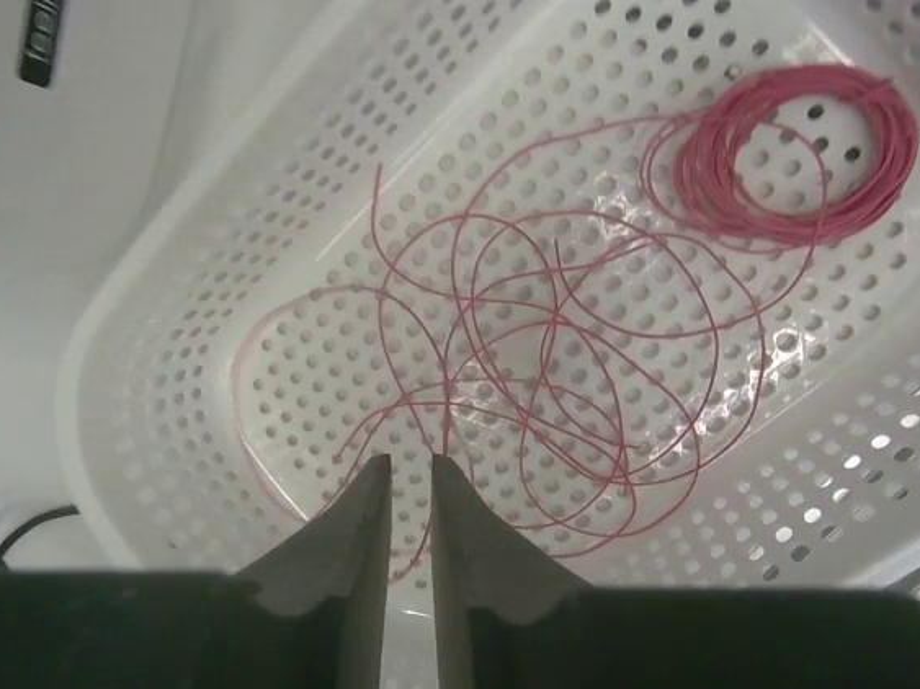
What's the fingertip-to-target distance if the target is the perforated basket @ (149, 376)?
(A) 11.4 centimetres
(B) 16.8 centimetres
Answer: B
